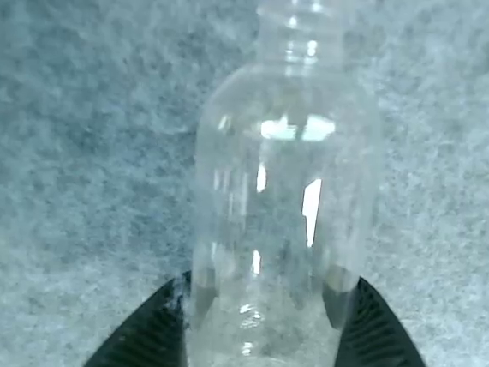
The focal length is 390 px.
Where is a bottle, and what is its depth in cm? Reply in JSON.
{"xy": [288, 149], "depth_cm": 10.1}
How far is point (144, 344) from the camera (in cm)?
9.0
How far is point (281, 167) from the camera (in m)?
0.103
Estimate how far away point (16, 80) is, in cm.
10.2
